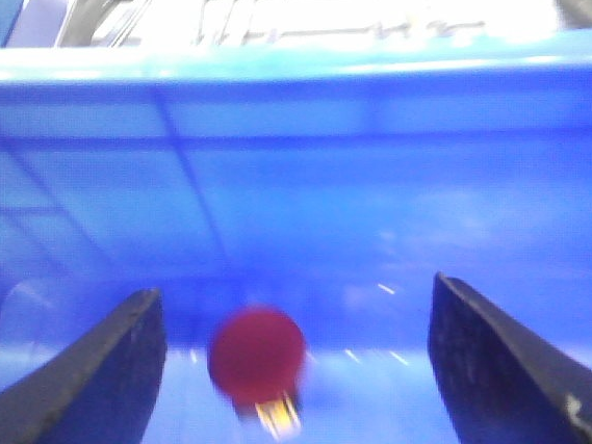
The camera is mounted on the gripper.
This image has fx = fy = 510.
Query: aim check on the blue crate near (308, 183), tolerance 22 millimeters
Result: Yep
Query: If the gripper moves 66 millimeters in the direction it points, is it still short of the blue crate near (308, 183), or not?
Result: Yep
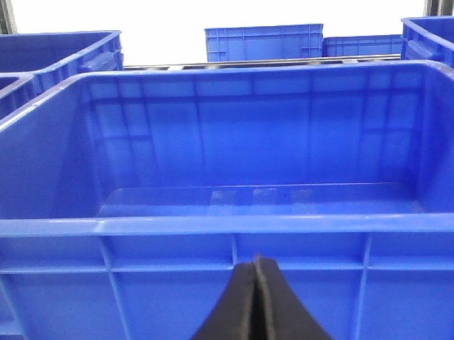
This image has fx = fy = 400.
Query: If the gripper moves 500 millimeters in the direction it points, is it still short of the blue crate near (363, 176), or not?
Result: Nope
